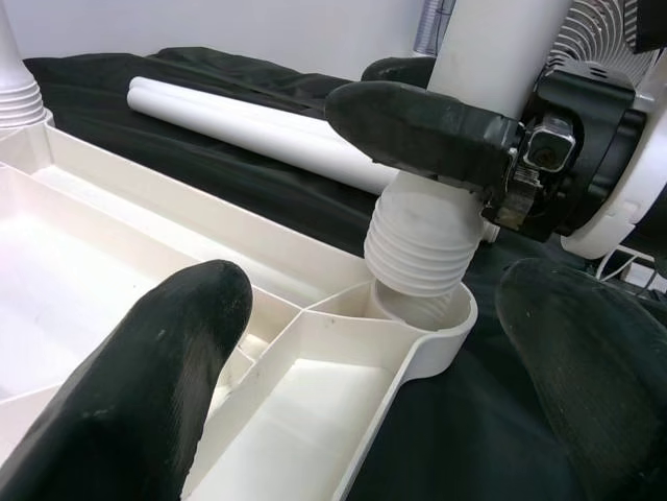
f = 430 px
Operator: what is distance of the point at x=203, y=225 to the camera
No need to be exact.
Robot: Depth: 29 cm.
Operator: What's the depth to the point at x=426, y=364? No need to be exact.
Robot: 22 cm, roughly.
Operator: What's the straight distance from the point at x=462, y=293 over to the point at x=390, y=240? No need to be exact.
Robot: Somewhere around 6 cm.
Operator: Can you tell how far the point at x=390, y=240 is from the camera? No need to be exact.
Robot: 19 cm.
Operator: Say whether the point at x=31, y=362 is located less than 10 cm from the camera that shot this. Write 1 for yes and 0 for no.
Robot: 0
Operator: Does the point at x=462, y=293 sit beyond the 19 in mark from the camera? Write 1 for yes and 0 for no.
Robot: 0
